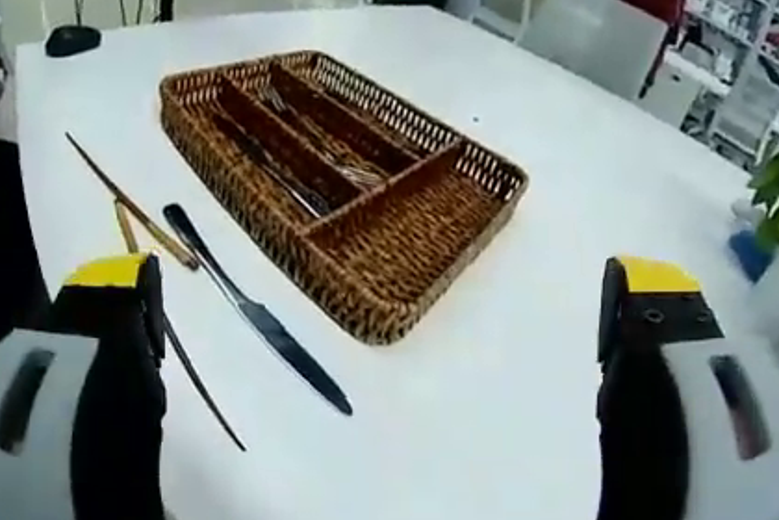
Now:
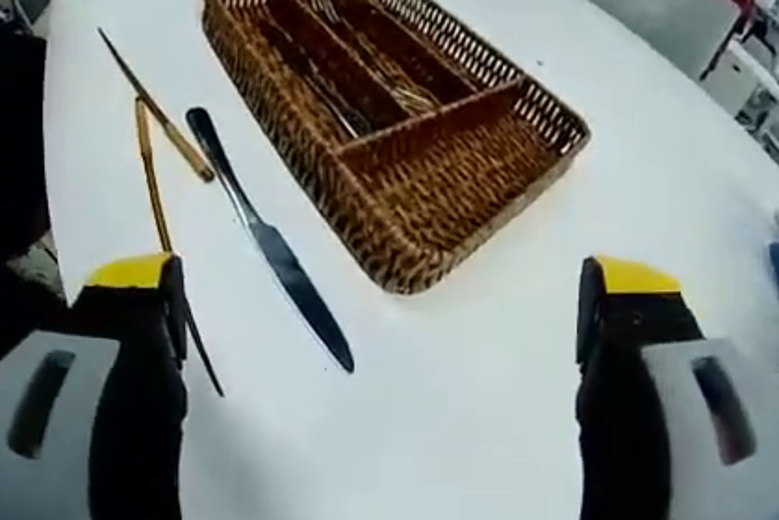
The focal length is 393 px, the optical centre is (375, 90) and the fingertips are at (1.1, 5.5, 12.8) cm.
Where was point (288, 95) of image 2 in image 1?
[253, 186]
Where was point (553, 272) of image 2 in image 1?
[513, 305]
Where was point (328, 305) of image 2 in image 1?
[319, 362]
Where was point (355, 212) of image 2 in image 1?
[328, 282]
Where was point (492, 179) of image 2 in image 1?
[444, 235]
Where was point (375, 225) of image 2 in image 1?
[348, 290]
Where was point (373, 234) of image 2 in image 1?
[347, 298]
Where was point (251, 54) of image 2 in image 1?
[215, 152]
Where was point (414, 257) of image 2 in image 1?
[385, 312]
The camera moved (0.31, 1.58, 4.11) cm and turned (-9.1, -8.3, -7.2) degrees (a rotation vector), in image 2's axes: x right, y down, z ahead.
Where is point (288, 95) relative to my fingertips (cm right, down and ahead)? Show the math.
In image 1: (253, 186)
Lens distortion: too large to triangulate
Estimated depth ≈ 27.1 cm
Right of the camera = (x - centre x) × depth / focal length = (288 - 375) × 27.1 / 393 = -6.0 cm
Down from the camera = (y - centre y) × depth / focal length = (95 - 90) × 27.1 / 393 = 0.3 cm
Offset = (right, down, depth) - fingertips = (-6.0, 0.3, 27.1) - (1.1, 5.5, 12.8) = (-7.1, -5.2, 14.3) cm
Would closing now pinch that exact spot? no
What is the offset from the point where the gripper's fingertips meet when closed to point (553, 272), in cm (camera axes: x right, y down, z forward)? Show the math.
In image 1: (513, 305)
Lens distortion: too large to triangulate
Estimated depth ≈ 26.7 cm
Right of the camera ≈ 14.2 cm
Down from the camera ≈ 14.6 cm
Offset = (right, down, depth) - fingertips = (14.2, 14.6, 26.7) - (1.1, 5.5, 12.8) = (13.1, 9.1, 13.9) cm
Would closing now pinch that exact spot? no
